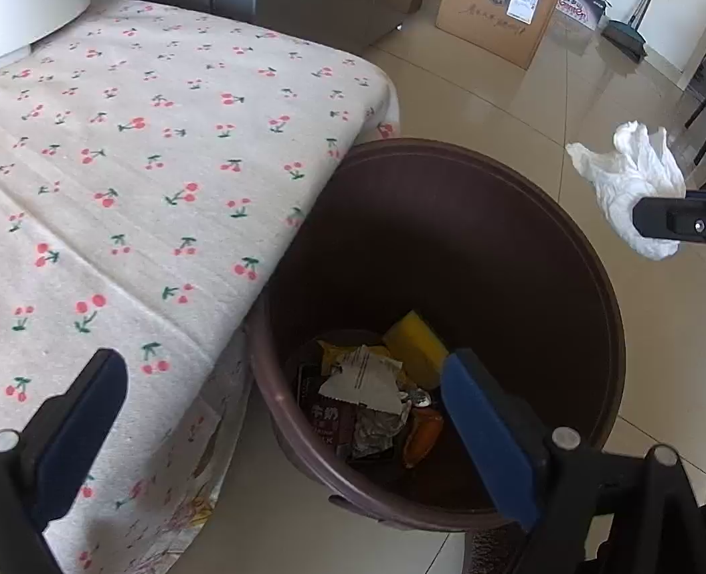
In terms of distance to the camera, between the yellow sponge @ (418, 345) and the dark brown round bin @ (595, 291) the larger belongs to the yellow sponge.
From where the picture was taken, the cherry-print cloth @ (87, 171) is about 185 mm away.
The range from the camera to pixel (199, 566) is 344 mm.
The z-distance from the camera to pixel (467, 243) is 358 mm.
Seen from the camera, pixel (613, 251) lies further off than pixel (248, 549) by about 369 mm.
